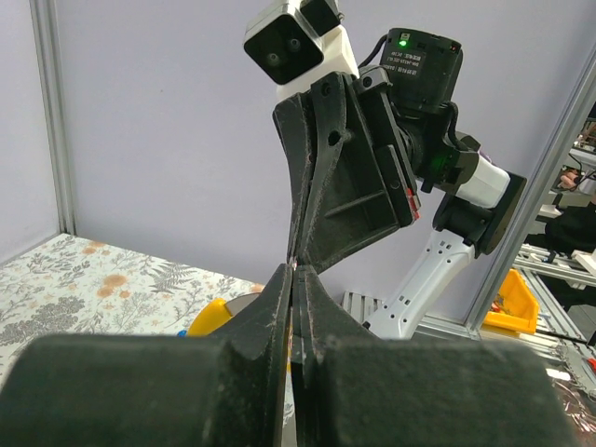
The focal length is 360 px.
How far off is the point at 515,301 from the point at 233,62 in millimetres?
860

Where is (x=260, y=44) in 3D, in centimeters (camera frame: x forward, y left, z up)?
(22.8, 2.5, 11.7)

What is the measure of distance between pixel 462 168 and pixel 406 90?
0.100 m

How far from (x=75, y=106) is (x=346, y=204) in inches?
33.20

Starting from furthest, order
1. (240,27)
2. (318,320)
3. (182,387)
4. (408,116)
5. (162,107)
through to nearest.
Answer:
1. (162,107)
2. (240,27)
3. (408,116)
4. (318,320)
5. (182,387)

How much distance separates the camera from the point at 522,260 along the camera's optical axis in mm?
1186

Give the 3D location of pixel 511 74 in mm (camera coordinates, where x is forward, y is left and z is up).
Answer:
(633, -374, 272)

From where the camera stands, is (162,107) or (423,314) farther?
(162,107)

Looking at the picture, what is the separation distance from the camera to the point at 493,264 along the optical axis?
0.761 m

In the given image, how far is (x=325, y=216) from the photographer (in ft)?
0.623

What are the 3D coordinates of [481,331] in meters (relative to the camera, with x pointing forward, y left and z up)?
(0.825, -0.417, -0.235)

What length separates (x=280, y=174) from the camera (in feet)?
2.571

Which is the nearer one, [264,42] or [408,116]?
[264,42]

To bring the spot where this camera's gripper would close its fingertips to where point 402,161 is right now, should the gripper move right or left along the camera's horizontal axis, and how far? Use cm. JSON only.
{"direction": "right", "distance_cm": 6.6}

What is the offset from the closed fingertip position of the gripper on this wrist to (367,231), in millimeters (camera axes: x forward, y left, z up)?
(59, -42, 17)

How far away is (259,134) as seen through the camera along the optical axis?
2.482ft

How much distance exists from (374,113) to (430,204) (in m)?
0.577

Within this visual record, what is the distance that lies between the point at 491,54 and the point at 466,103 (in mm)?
88

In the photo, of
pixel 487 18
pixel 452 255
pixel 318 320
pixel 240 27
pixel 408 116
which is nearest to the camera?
pixel 318 320

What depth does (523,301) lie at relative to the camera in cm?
86.4

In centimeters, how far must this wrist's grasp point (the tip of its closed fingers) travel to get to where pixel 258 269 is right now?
75.3

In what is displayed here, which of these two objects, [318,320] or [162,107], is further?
[162,107]

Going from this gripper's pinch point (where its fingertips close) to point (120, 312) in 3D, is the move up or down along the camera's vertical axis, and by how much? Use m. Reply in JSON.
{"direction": "down", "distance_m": 0.141}

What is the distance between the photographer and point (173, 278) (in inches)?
31.64

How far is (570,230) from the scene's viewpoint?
136.2 cm

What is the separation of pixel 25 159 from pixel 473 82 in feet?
3.024

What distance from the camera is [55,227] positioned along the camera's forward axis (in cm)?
90.0
